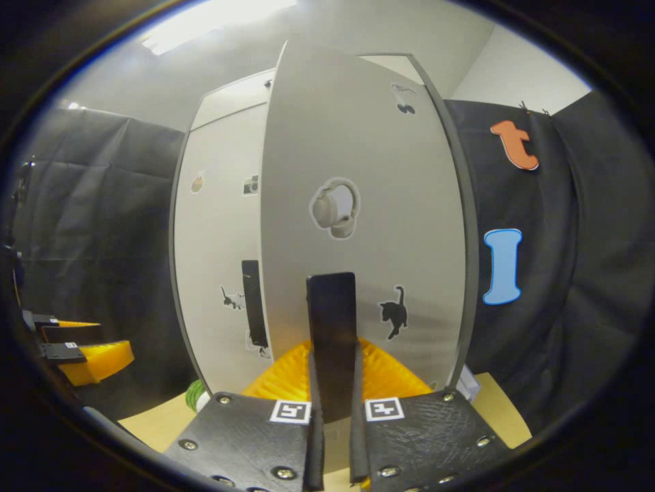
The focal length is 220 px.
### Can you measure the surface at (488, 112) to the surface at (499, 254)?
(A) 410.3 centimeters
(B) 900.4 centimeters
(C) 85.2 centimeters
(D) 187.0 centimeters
C

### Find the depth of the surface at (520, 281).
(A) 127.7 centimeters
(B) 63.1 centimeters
B

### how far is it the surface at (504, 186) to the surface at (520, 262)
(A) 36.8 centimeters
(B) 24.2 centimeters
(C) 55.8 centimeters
A

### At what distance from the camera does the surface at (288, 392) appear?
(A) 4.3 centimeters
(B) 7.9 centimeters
B

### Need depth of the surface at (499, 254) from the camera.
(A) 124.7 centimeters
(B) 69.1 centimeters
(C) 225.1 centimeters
B

